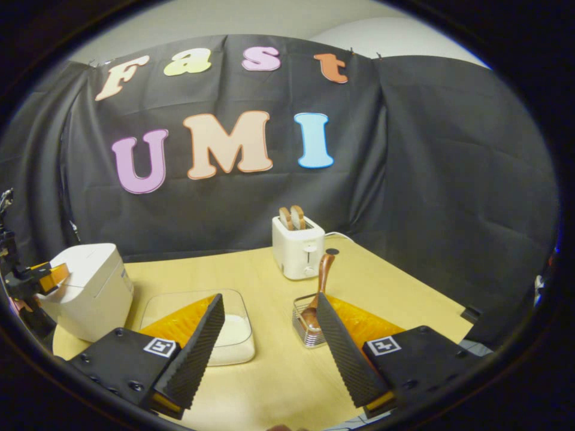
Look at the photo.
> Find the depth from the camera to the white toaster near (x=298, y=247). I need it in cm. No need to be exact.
24 cm
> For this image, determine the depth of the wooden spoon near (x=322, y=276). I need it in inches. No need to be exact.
6 in
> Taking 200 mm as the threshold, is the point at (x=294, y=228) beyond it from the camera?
yes
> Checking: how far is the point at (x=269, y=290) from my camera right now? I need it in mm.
236 mm
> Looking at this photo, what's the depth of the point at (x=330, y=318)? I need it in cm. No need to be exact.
10 cm
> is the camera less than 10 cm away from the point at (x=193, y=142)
no
